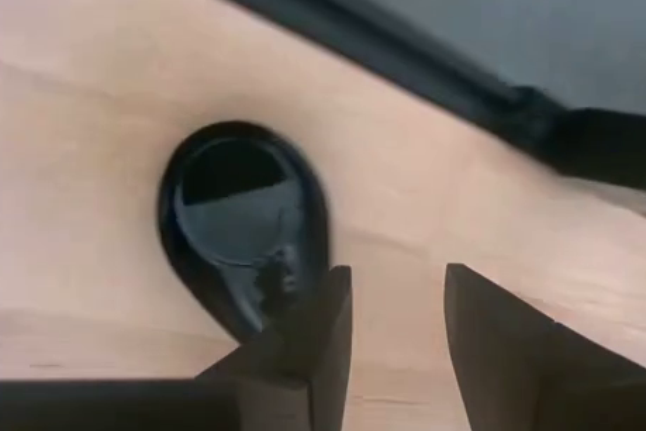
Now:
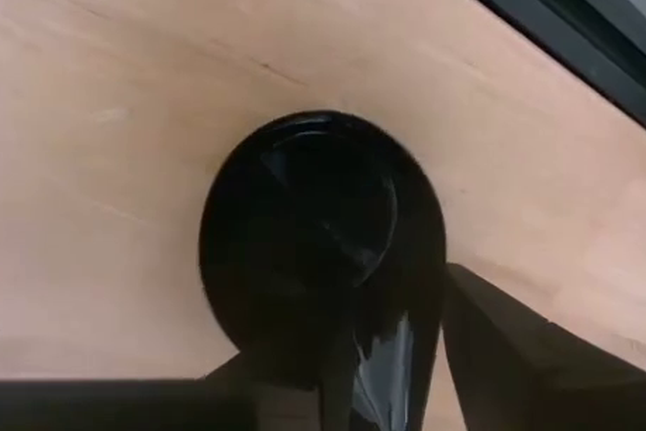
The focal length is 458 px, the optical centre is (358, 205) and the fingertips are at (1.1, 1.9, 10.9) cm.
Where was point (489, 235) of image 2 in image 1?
[359, 210]
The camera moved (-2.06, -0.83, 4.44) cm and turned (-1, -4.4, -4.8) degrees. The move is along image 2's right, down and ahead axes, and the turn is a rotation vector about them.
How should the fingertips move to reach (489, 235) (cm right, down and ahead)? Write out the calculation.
Match in image 1: (359, 210)
Lens distortion: small
Corrected for the turn = (359, 210) rotated by (1, 4.4, 4.8) degrees = (394, 204)
Parallax in x = 394 − 489 = -95 px
Pixels from centre = 394 − 358 = 36 px
Depth = (focal length × move right − pixels from centre × move ahead) / parallax = (458 × (-2.06) − 36 × 4.44) / (-95) = (-943.48 − 159.84) / (-95) = -1103.32 / (-95) = 11.6 cm
Right of the camera = (x − centre x) × depth / focal length = (489 − 358) × 11.6 / 458 = 3.3 cm
Down from the camera = (y − centre y) × depth / focal length = (235 − 205) × 11.6 / 458 = 0.8 cm
From the fingertips = (right, down, depth) − fingertips = (3.3, 0.8, 11.6) − (1.1, 1.9, 10.9) = (2.2, -1.1, 0.7) cm
Would the fingertips close on that exact spot? maybe
